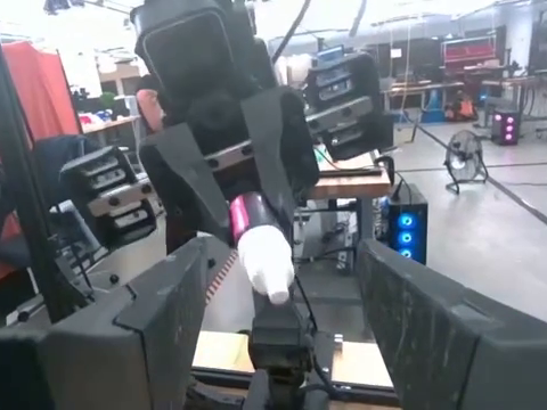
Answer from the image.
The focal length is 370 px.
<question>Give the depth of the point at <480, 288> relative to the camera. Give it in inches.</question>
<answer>94.2 in.</answer>
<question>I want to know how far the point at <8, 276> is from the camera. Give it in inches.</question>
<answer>90.6 in.</answer>
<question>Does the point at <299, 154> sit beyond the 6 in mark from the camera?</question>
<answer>Yes.</answer>
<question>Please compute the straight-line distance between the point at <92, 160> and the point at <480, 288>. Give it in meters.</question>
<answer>2.651 m.</answer>
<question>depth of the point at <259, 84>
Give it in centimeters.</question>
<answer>22.4 cm.</answer>
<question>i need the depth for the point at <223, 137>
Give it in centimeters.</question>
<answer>21.4 cm.</answer>
